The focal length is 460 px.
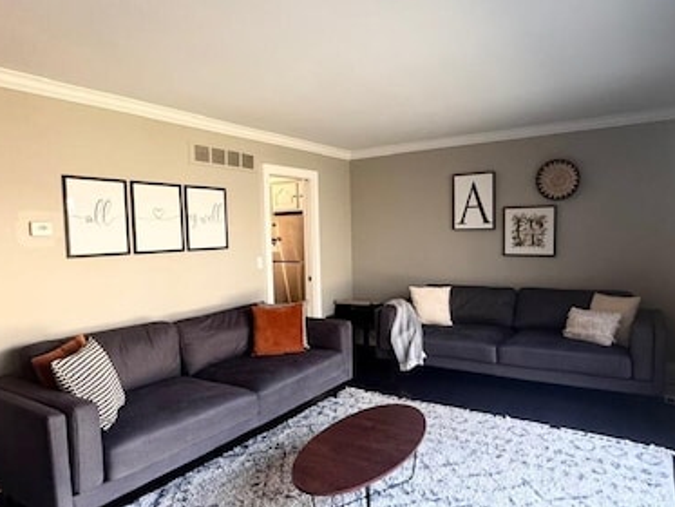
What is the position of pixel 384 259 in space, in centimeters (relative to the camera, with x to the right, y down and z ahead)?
(61, 9, 575)

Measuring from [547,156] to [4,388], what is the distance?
4777 millimetres

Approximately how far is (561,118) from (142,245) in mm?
3876

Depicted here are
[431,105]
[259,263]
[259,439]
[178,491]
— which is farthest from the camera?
[259,263]

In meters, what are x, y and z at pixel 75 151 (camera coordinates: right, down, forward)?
(-1.78, -0.69, 3.20)

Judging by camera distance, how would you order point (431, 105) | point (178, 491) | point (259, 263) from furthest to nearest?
point (259, 263) > point (431, 105) > point (178, 491)

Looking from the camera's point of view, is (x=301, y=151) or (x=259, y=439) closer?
(x=259, y=439)

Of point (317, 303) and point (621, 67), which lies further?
point (317, 303)

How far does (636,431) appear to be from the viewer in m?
3.08

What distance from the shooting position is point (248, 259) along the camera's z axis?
15.0 feet

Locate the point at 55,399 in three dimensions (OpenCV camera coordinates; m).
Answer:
(-1.38, 0.72, 2.29)

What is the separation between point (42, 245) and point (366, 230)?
3653 mm

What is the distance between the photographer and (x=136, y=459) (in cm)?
241

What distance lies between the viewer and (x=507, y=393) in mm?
3907

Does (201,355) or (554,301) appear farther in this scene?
(554,301)

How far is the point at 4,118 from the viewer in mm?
2860

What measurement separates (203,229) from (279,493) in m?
2.36

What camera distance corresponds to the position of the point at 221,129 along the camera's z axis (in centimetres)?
422

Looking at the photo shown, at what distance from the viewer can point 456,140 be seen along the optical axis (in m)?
5.10

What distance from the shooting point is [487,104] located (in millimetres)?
3777

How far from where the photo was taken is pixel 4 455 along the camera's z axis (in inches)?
93.0

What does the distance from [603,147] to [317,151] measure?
296 centimetres

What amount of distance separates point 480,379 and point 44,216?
3784 millimetres
